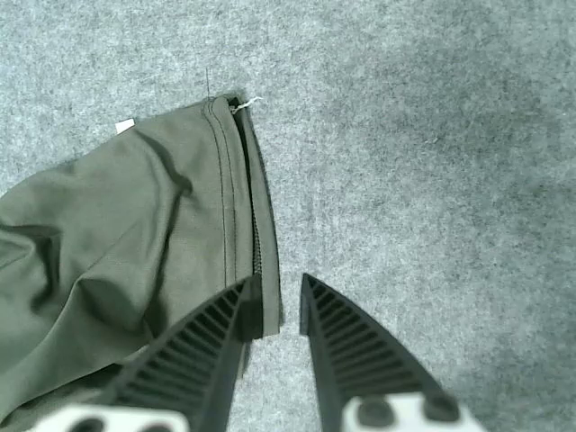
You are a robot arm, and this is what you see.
For this image, determine the depth of pixel x=442, y=165.
Answer:
Looks like 25 cm.
Please tell me the depth of the olive shirt at x=118, y=244 as seen from the camera.
Answer:
Approximately 26 cm.
What's the depth of pixel x=93, y=264 in this frame?
Answer:
About 27 cm from the camera.
